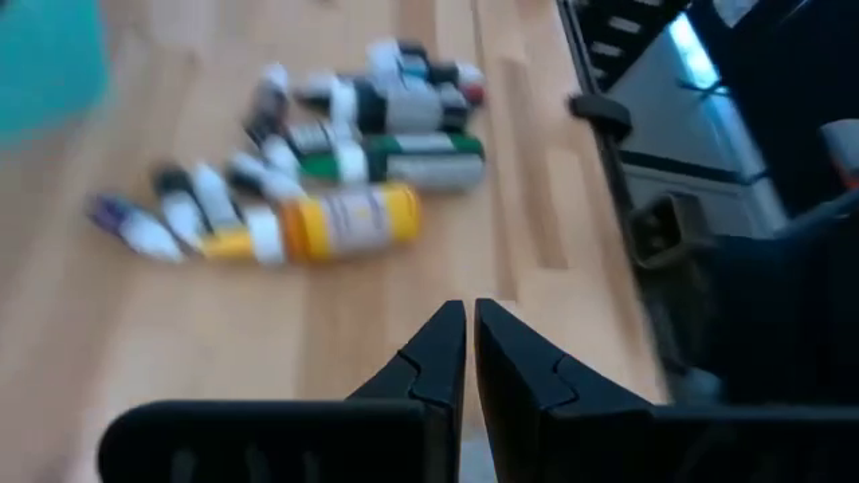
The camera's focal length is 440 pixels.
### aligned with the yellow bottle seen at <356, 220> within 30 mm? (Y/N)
N

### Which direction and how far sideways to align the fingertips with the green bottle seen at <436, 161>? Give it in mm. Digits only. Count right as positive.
-8

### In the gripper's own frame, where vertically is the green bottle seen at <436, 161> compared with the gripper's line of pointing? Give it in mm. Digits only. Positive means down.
-11

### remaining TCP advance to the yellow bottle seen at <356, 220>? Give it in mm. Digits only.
134

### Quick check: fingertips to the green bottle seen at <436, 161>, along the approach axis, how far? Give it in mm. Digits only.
182

